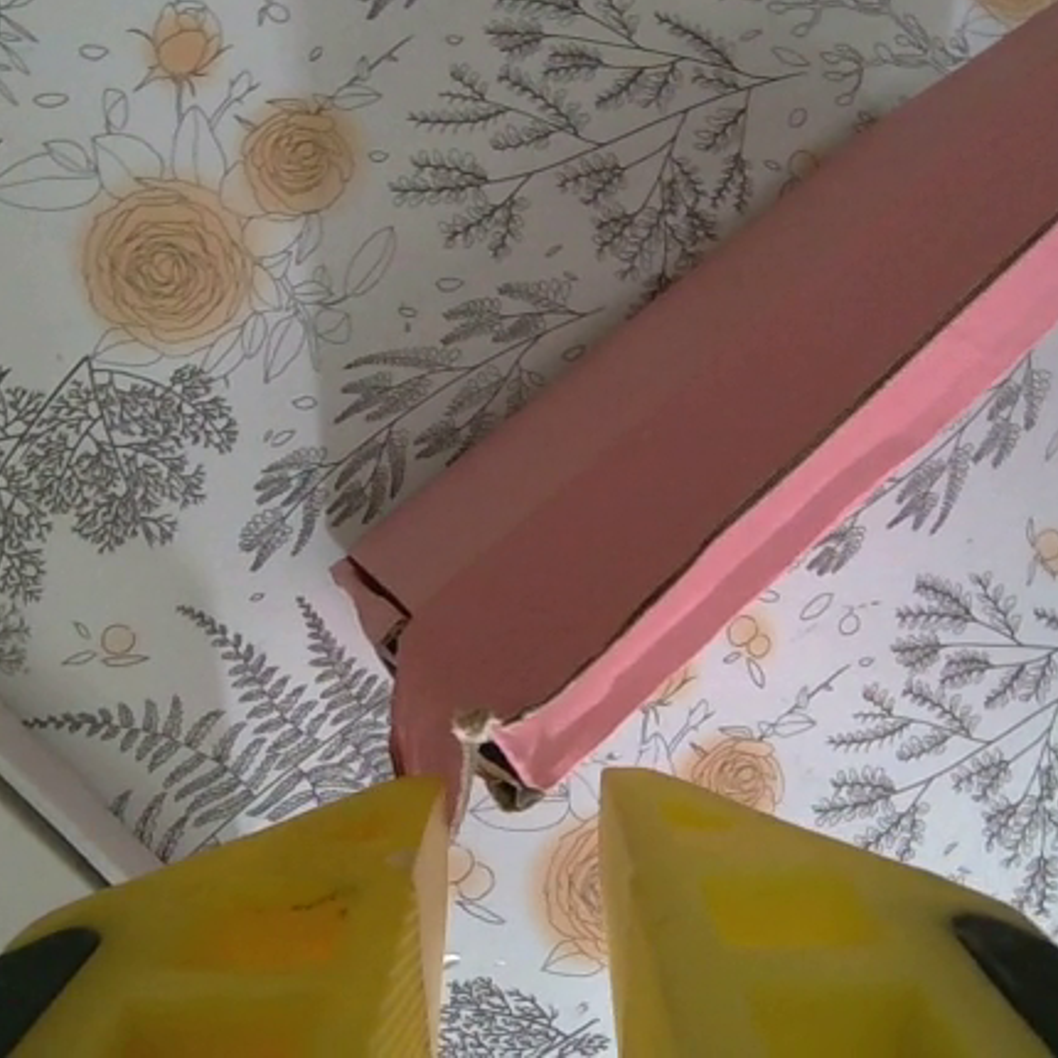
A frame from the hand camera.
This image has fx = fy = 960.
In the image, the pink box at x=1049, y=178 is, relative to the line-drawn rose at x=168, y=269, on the right.
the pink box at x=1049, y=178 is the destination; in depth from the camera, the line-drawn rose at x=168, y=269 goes closer
